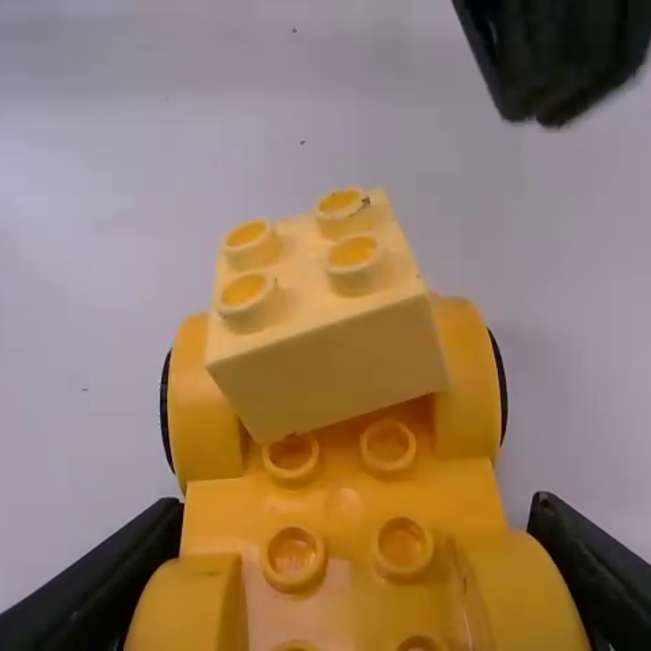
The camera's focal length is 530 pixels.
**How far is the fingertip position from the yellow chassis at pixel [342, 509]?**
13 mm

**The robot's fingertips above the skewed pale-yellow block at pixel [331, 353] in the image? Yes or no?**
no

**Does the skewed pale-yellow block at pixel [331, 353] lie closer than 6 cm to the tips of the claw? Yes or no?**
yes

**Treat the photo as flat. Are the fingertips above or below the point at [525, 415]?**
below

